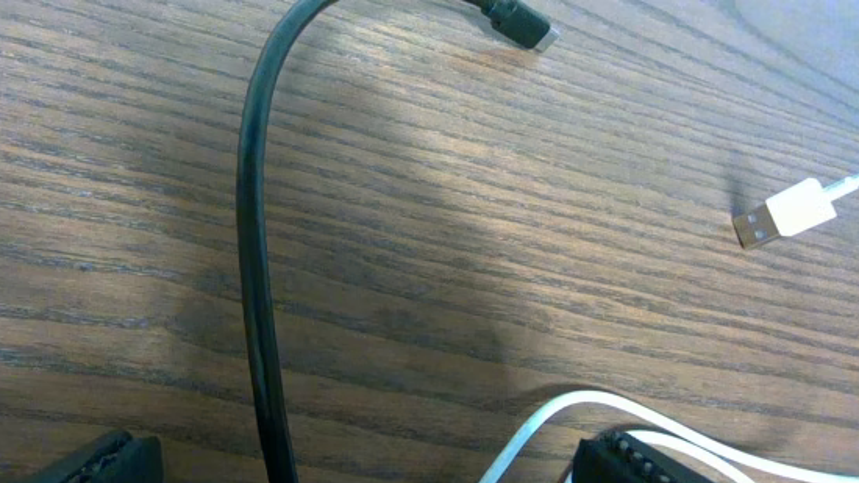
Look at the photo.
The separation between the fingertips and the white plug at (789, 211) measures 17.5 centimetres.
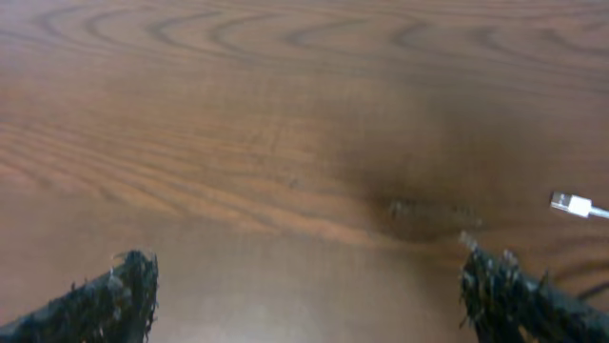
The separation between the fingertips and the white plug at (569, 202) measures 30.1 centimetres.
